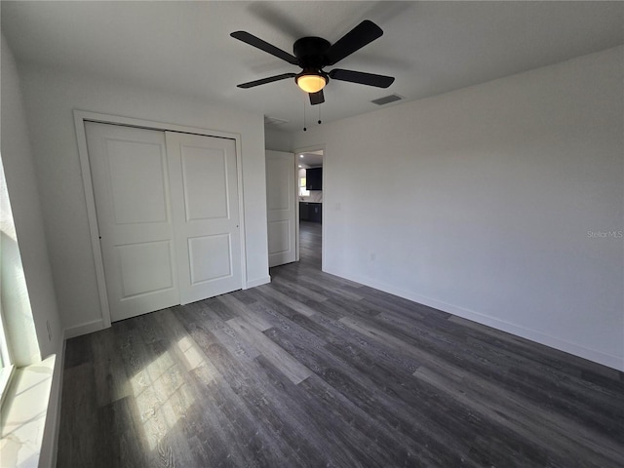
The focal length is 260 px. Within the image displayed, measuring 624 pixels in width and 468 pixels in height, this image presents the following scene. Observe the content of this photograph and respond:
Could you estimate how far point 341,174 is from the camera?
395cm

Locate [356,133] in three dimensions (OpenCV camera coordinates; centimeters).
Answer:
(63, -143, 368)

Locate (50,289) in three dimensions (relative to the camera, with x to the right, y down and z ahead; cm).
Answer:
(-215, 45, 213)

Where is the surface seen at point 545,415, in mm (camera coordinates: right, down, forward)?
(1486, 1157, 1648)

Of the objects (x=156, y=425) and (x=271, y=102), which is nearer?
(x=156, y=425)

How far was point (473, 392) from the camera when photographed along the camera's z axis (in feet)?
6.01

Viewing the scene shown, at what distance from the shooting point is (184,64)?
2.16 m

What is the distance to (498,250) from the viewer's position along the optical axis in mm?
2594

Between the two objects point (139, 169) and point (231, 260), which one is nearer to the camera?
point (139, 169)

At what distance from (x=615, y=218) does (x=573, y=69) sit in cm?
122

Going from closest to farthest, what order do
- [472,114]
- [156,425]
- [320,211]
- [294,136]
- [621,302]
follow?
[156,425] < [621,302] < [472,114] < [294,136] < [320,211]

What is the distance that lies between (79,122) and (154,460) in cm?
273

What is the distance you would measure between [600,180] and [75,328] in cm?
475

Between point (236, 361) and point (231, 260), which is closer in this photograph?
point (236, 361)

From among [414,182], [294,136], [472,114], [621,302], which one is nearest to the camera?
[621,302]

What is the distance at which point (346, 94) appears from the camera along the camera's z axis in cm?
283

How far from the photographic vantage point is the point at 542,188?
2291mm

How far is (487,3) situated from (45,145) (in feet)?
11.3

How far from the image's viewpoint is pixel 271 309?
306 centimetres

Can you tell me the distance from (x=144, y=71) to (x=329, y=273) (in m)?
3.46

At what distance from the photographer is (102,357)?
2.20 m

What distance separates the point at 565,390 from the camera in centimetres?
186

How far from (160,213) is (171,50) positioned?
1.64m
